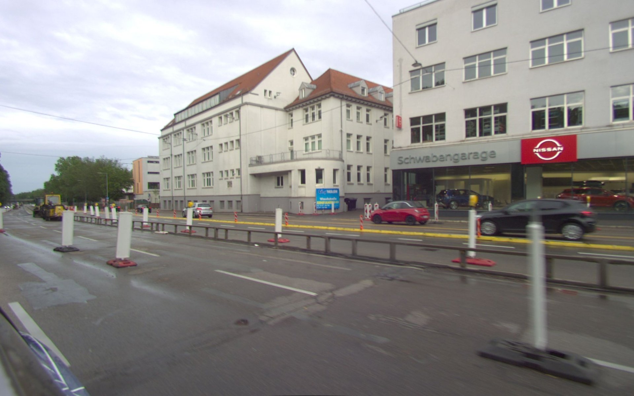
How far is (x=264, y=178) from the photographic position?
1644 inches

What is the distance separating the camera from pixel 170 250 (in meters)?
10.2

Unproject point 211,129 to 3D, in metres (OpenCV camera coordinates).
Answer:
(-14.63, -9.49, 48.01)

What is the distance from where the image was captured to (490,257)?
782 centimetres

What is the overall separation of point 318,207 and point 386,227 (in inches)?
705

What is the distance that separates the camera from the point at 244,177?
4184cm

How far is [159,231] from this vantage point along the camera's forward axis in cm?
1713

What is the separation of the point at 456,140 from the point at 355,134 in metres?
17.1

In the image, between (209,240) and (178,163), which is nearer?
(209,240)

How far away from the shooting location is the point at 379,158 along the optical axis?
144ft

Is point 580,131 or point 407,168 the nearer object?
point 580,131

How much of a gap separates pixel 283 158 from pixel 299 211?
459 inches

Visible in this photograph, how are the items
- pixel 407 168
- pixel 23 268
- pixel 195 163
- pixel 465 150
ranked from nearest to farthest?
pixel 23 268 → pixel 465 150 → pixel 407 168 → pixel 195 163

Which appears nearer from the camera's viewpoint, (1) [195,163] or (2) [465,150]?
(2) [465,150]

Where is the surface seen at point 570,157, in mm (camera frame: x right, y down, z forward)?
(16380, -2409, 20923)

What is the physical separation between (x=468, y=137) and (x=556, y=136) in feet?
17.7

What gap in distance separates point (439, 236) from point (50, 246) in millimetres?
14036

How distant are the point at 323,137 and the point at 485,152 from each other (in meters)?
19.6

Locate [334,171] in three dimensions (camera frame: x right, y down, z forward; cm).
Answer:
(268, -286, 3846)

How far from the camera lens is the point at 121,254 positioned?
31.8ft

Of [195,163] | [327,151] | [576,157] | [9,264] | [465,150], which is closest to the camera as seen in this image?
[9,264]

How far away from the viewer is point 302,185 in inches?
1387

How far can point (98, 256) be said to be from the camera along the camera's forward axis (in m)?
9.04
